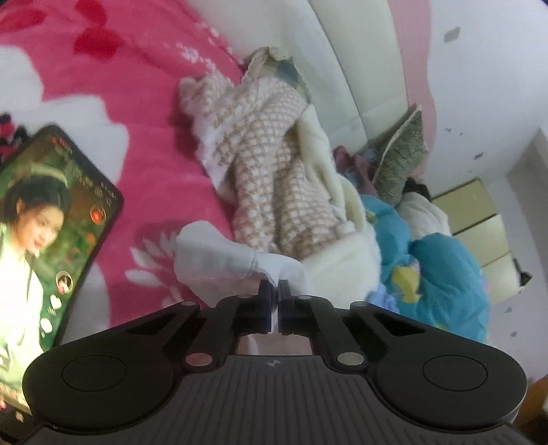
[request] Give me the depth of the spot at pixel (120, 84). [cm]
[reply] 15.7 cm
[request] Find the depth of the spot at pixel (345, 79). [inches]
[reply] 22.3 in
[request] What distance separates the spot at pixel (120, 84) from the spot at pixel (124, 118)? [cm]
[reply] 3.7 cm
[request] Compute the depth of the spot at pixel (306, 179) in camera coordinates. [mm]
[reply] 343 mm
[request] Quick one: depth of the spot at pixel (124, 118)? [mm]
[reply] 156 mm
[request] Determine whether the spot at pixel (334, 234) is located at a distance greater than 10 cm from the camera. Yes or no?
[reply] yes
